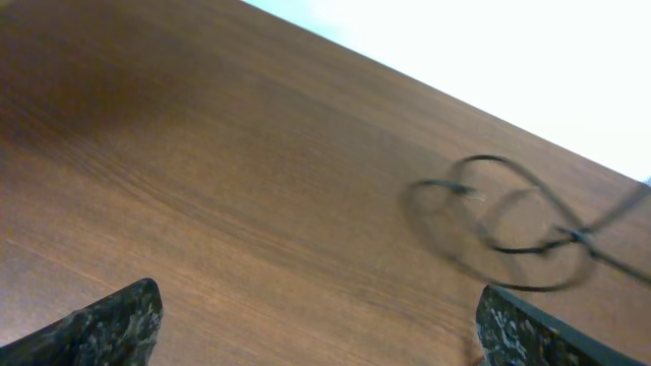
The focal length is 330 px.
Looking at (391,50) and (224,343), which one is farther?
(391,50)

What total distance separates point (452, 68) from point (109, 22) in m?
0.581

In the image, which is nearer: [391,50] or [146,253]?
[146,253]

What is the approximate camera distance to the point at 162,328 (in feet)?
1.152

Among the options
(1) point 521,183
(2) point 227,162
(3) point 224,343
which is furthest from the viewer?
(1) point 521,183

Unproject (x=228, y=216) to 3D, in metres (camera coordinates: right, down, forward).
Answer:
(-0.126, 0.042, 0.425)

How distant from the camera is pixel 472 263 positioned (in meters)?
0.469

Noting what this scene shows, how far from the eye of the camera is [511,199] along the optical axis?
0.540m

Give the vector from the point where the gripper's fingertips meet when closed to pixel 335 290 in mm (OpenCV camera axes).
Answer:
(12, 99, 315)

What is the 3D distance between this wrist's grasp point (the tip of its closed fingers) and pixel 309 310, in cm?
32.0

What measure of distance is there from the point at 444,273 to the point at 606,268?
0.946 ft

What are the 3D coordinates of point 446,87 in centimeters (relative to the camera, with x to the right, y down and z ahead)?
(22.5, -18.0, 62.0)

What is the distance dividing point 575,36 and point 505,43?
90 mm

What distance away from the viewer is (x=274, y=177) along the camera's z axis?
18.31 inches

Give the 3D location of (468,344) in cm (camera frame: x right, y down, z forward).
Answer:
(18.0, 20.3, 41.4)

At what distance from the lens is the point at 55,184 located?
1.299 ft

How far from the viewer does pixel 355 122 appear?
1.784ft

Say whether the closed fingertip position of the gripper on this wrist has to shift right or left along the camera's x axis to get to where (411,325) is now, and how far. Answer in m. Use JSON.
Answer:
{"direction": "right", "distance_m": 0.107}

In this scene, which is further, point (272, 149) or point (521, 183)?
point (521, 183)

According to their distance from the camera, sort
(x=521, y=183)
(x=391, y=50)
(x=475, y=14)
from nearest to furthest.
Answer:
(x=475, y=14) → (x=521, y=183) → (x=391, y=50)

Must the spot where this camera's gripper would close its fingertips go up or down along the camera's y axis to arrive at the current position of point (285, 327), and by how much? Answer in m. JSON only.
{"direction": "down", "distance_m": 0.132}

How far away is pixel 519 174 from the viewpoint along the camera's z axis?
56.9 centimetres

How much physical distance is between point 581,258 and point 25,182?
0.779 meters

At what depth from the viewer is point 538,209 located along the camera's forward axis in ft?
1.779

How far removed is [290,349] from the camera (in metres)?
0.369

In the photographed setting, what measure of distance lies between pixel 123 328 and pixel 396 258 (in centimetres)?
40.4

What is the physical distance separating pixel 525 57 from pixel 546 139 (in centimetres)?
19.0
